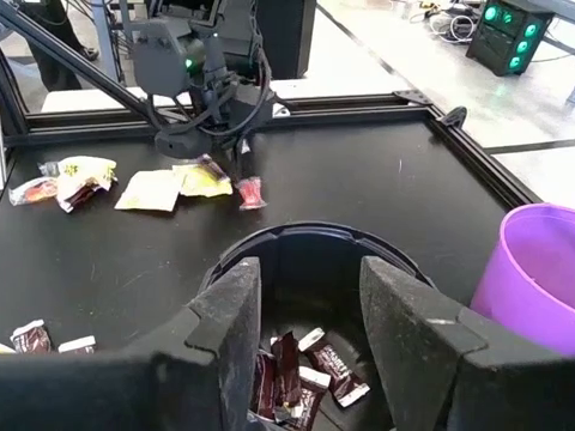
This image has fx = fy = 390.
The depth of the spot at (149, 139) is 0.634 metres.
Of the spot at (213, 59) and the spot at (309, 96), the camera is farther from the spot at (309, 96).
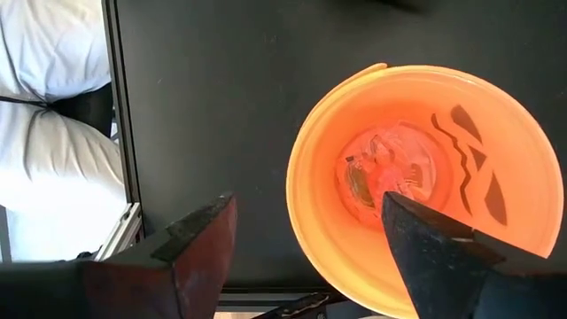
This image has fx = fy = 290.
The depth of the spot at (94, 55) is 0.609 metres.
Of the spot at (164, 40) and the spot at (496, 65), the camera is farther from the spot at (164, 40).
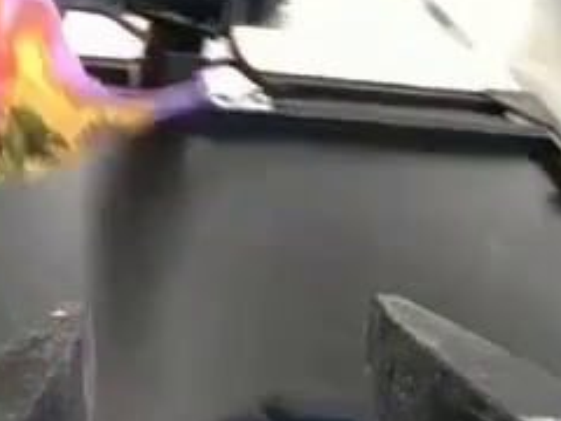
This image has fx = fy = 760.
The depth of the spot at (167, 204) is 0.560 metres.
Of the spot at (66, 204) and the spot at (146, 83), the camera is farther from the spot at (146, 83).
